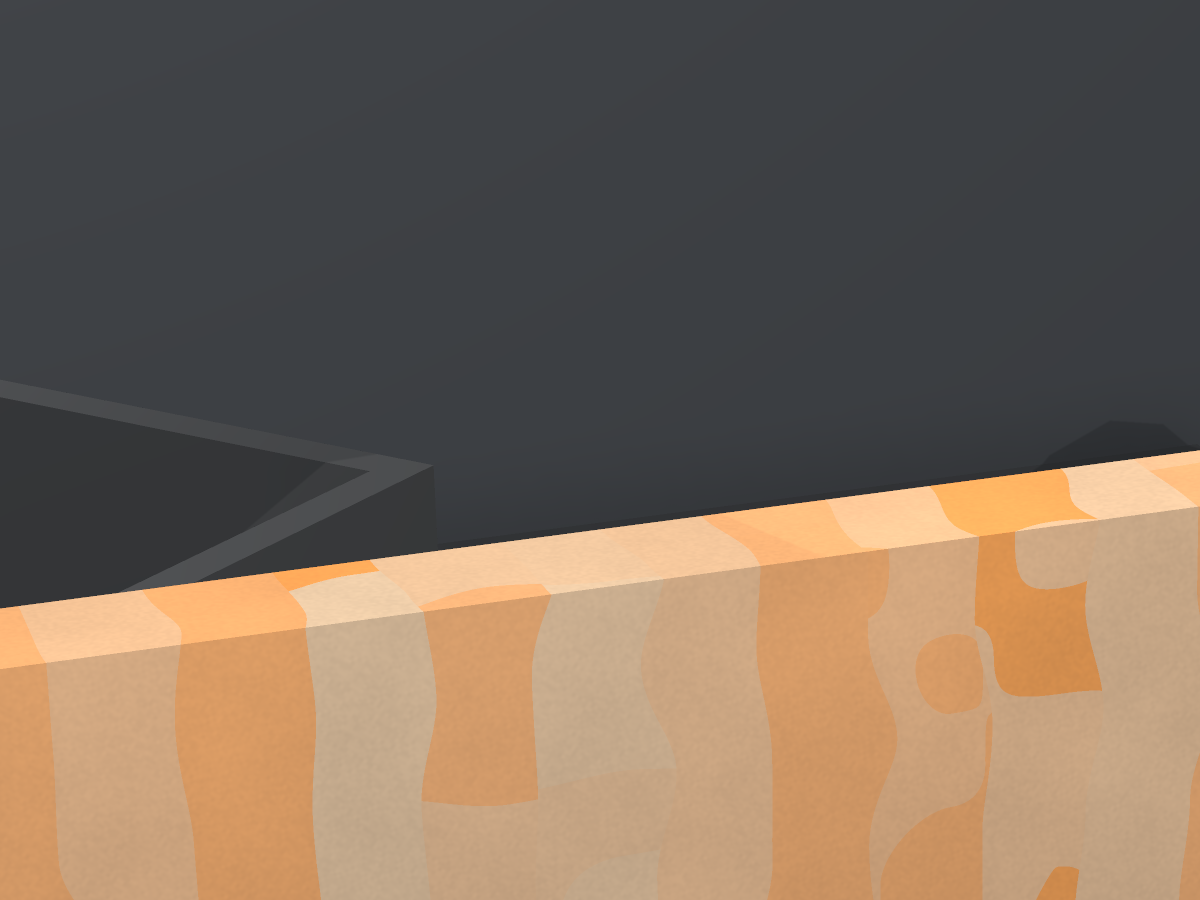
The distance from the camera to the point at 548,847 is 51.2 cm.
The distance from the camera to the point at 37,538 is 118.2 cm.
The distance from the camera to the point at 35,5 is 156.6 cm.
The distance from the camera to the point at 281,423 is 164.6 cm.
